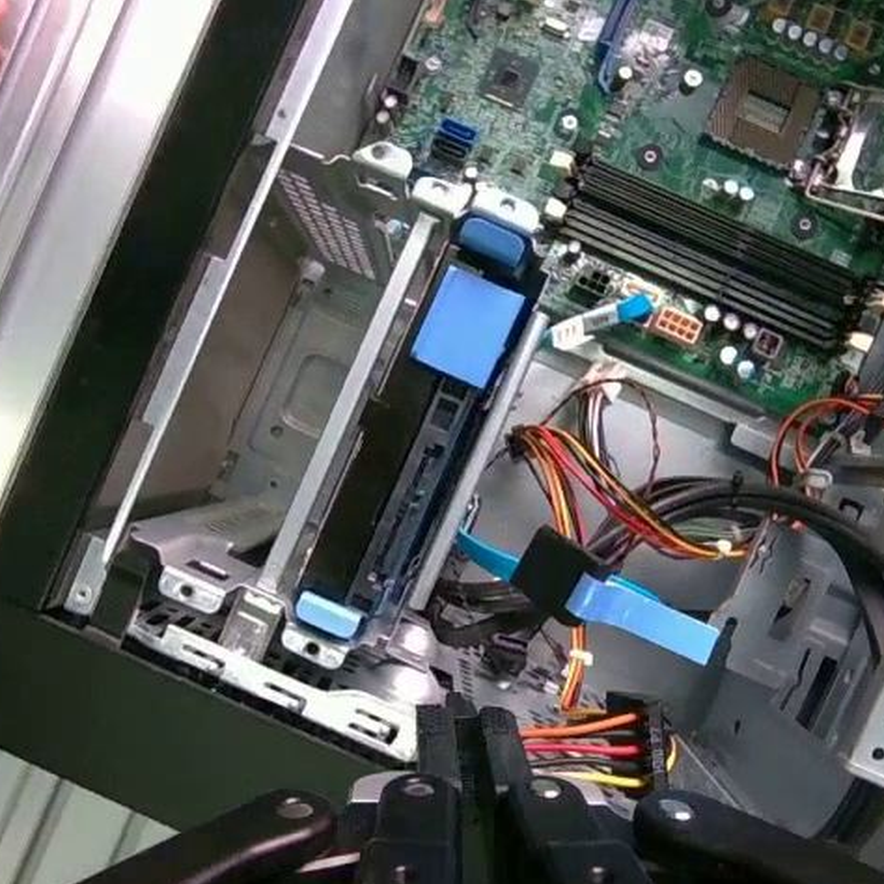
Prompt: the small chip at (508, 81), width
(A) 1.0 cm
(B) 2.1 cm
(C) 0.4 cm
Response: (B) 2.1 cm

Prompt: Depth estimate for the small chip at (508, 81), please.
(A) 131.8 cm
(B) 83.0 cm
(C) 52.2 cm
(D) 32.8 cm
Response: (D) 32.8 cm

